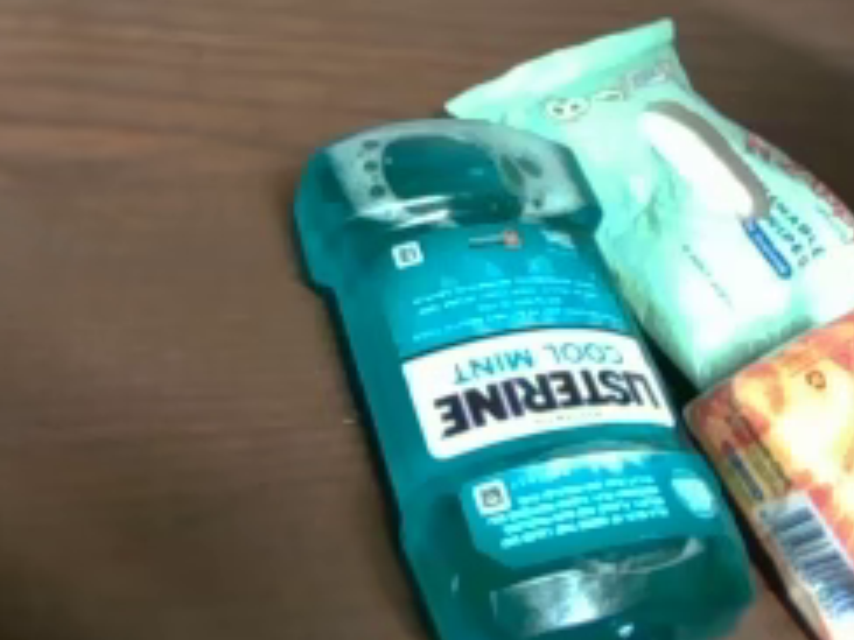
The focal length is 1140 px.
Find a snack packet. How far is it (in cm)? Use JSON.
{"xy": [848, 452], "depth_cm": 23.7}
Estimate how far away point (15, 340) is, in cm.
26.1
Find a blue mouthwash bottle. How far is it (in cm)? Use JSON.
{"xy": [568, 529], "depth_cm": 21.2}
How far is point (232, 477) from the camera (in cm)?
24.8
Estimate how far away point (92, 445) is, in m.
0.25
